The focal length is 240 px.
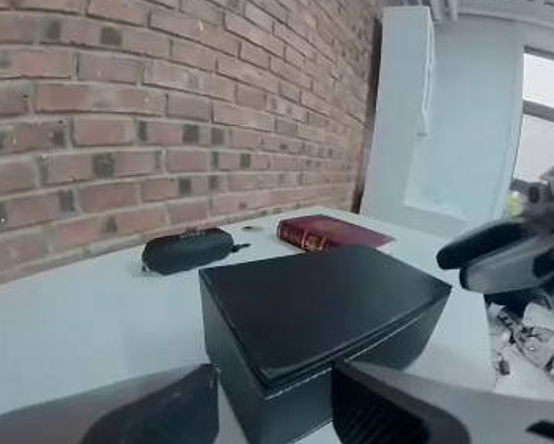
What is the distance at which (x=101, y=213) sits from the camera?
0.39 m

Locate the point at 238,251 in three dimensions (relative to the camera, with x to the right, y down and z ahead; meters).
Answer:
(-0.078, 0.058, 0.469)

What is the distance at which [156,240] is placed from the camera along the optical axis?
35.5 cm

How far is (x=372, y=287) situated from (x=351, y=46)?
1266 millimetres

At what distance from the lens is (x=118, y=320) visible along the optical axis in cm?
23.8

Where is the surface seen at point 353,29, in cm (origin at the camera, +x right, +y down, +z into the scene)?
(37.4, -95.9, 97.9)

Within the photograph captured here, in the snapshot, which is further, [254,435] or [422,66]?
[422,66]

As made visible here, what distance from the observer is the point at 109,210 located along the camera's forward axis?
0.40m

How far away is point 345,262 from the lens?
0.23 m

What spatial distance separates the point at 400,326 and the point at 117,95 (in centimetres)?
53.1

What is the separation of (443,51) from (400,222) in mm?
2037

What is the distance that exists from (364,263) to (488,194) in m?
2.53

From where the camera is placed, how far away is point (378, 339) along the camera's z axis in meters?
0.14

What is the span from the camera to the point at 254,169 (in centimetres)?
69.9

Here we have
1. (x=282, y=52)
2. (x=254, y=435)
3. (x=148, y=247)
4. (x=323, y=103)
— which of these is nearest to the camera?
(x=254, y=435)

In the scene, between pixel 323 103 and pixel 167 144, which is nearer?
pixel 167 144

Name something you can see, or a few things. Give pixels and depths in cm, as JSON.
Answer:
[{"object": "box", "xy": [317, 312], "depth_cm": 14.9}]

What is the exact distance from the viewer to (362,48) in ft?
3.61
